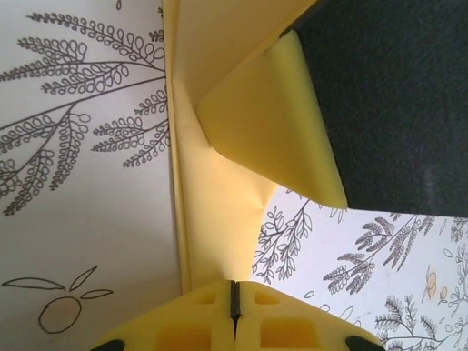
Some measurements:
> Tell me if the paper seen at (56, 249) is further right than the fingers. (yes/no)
no
